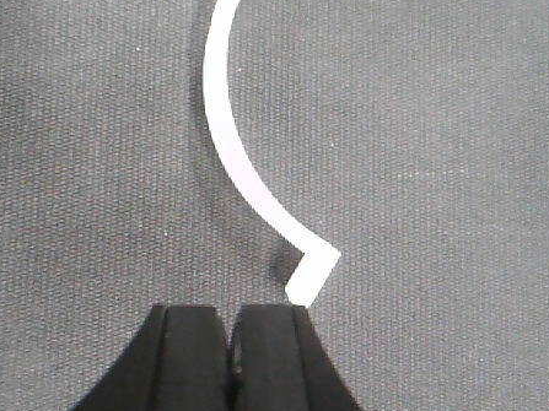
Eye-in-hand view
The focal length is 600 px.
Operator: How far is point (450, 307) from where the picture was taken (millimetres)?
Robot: 256
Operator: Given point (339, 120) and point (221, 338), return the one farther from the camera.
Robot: point (339, 120)
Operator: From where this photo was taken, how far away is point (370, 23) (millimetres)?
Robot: 252
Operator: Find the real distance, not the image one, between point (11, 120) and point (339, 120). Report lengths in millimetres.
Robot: 128
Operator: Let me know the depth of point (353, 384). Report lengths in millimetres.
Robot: 246
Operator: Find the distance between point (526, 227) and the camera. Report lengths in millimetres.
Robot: 265
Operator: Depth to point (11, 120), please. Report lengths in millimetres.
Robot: 219
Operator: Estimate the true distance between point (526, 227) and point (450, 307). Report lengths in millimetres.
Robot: 47
